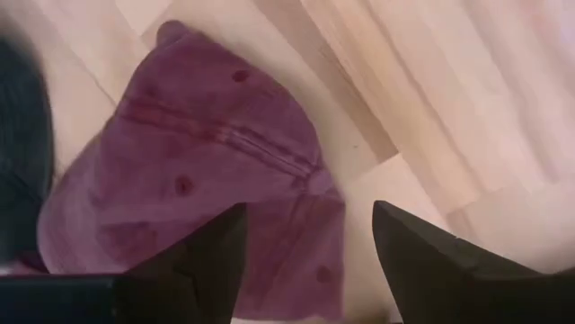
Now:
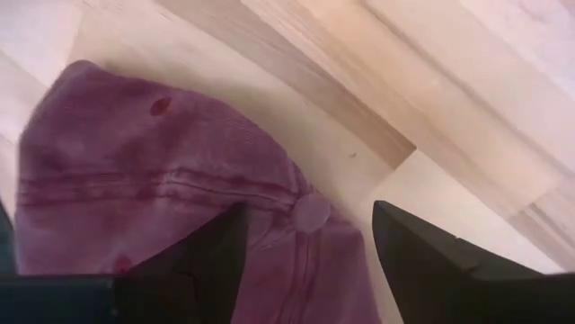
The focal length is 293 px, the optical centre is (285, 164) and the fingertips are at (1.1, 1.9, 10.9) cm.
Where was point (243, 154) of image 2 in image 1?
[294, 132]
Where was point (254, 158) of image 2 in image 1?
[299, 137]
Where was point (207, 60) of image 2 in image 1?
[271, 48]
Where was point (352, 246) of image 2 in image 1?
[337, 209]
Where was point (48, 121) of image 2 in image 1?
[159, 62]
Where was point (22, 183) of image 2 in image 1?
[125, 99]
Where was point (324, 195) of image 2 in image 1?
[327, 170]
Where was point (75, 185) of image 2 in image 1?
[159, 113]
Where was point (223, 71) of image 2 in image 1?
[280, 59]
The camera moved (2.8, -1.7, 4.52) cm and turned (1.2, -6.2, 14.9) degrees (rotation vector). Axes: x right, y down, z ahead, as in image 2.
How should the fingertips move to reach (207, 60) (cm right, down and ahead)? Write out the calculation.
Same point in image 1: (271, 48)
Lens distortion: small
Without the rotation = (271, 48) rotated by (-1.2, 6.2, -14.9) degrees = (274, 59)
Parallax in x = 274 - 207 = 67 px
Pixels from centre = 274 - 285 = -11 px
Depth = (focal length · move right - pixels from centre · move ahead) / parallax = (293 · 2.8 - (-11) · 4.52) / 67 = (820.4 - (-49.72)) / 67 = 870.12 / 67 = 13.0 cm
Right of the camera = (x - centre x) · depth / focal length = (207 - 285) · 13.0 / 293 = -3.5 cm
Down from the camera = (y - centre y) · depth / focal length = (60 - 164) · 13.0 / 293 = -4.6 cm
Offset = (right, down, depth) - fingertips = (-3.5, -4.6, 13.0) - (1.1, 1.9, 10.9) = (-4.6, -6.5, 2.1) cm
Would closing now pinch that exact spot? no
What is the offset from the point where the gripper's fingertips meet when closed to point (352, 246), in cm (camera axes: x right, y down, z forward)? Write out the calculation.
Same point in image 1: (337, 209)
Lens distortion: small
Without the rotation = (337, 209) rotated by (-1.2, 6.2, -14.9) degrees = (381, 197)
Parallax in y = 197 - 246 = -49 px
Pixels from centre = 197 - 164 = 33 px
Depth = (focal length · move down - pixels from centre · move ahead) / parallax = (293 · (-1.7) - 33 · 4.52) / (-49) = (-498.1 - 149.16) / (-49) = -647.26 / (-49) = 13.2 cm
Right of the camera = (x - centre x) · depth / focal length = (352 - 285) · 13.2 / 293 = 3.0 cm
Down from the camera = (y - centre y) · depth / focal length = (246 - 164) · 13.2 / 293 = 3.7 cm
Offset = (right, down, depth) - fingertips = (3.0, 3.7, 13.2) - (1.1, 1.9, 10.9) = (1.9, 1.8, 2.3) cm
Would closing now pinch that exact spot? no
